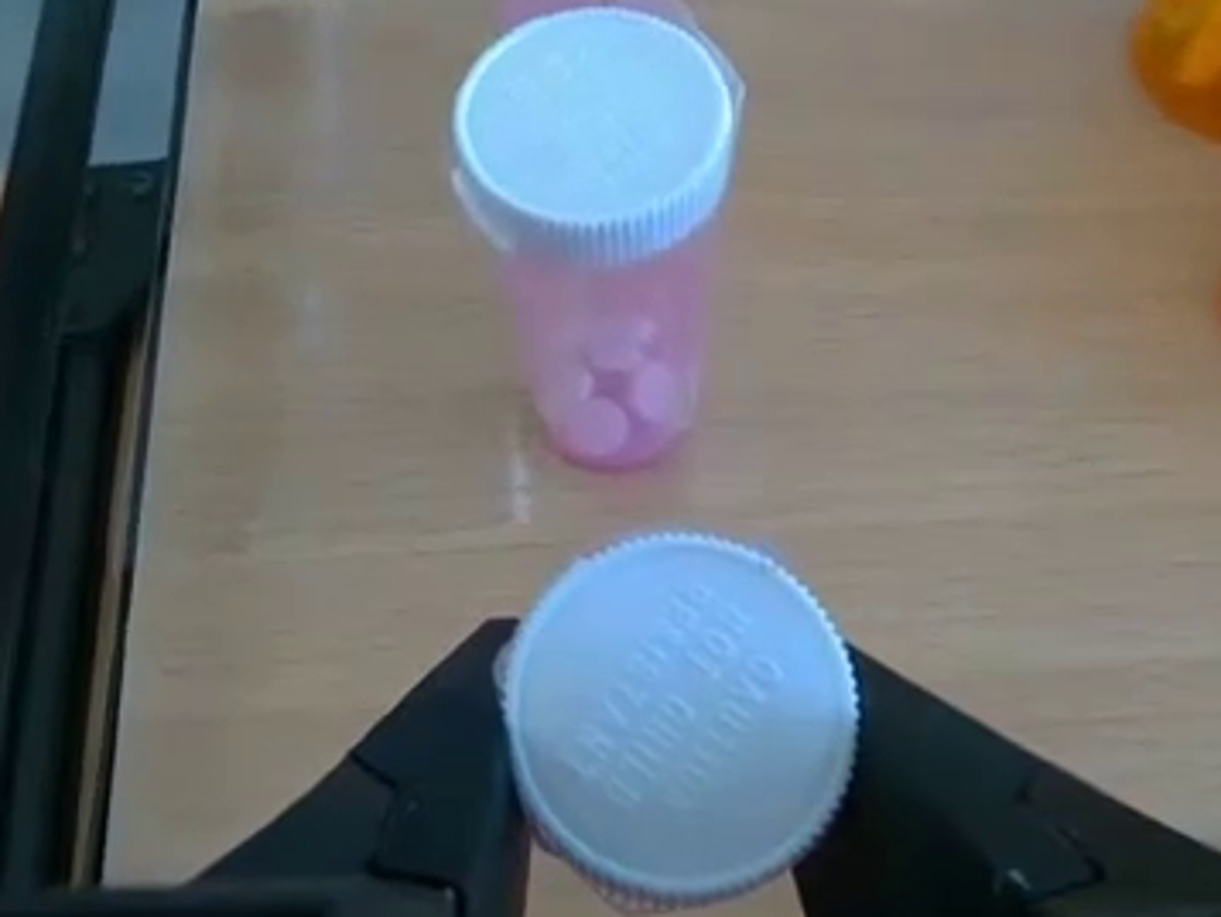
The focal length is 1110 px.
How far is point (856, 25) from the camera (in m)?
0.189
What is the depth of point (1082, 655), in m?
0.146
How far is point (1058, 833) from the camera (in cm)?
6.6
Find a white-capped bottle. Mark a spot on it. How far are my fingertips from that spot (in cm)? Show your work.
Where the fingertips would meet: pixel (656, 687), depth: about 11.0 cm
White-capped bottle: pixel (678, 716), depth: about 8.7 cm
Ahead = object depth - fingertip depth = 8.7 - 11.0 = -2.3 cm
Right of the fingertips: about 0.0 cm
Down from the fingertips: about -0.2 cm
Straight-line distance = sqrt(ahead^2 + right^2 + down^2) = sqrt((-2.3)^2 + 0.0^2 + (-0.2)^2) = 2.3 cm
